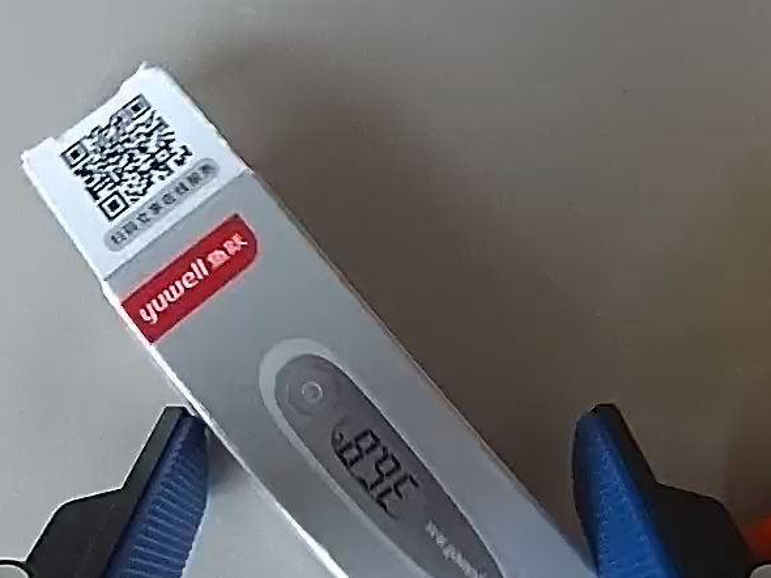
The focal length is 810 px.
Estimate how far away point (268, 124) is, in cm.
14.0
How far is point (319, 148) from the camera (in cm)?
14.0
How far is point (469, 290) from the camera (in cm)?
13.8
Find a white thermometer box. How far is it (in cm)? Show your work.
Pixel: (393, 491)
Edge pixels: (325, 565), (476, 434)
Apparent span = √((476 - 325)² + (565 - 434)²) = 200 px
Physical span ≈ 2.6 cm
Depth = focal length · physical span / apparent span = 810 · 2.6 / 200 = 10.5 cm
